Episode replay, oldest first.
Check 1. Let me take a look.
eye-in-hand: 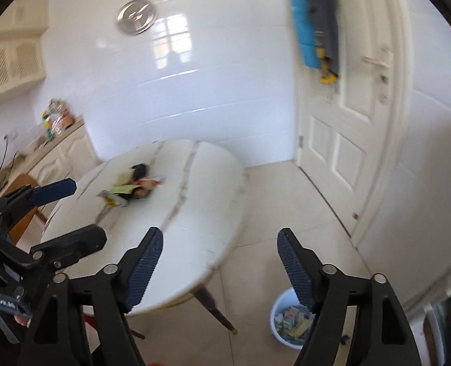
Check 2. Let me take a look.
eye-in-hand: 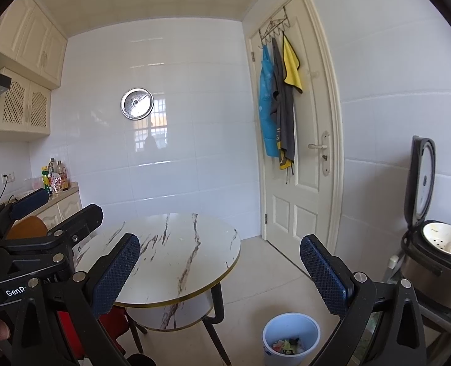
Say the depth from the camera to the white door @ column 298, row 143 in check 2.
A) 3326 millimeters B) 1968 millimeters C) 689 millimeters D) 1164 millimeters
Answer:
D
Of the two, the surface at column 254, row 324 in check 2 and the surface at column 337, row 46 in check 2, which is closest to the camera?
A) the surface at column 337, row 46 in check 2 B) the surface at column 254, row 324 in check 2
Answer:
A
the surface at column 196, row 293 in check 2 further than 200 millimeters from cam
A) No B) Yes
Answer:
B
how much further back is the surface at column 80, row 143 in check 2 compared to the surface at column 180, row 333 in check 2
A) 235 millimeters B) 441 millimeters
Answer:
B
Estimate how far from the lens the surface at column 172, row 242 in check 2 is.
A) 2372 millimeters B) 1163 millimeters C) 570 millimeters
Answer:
C
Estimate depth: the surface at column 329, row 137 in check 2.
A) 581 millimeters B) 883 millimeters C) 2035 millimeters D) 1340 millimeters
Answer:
B
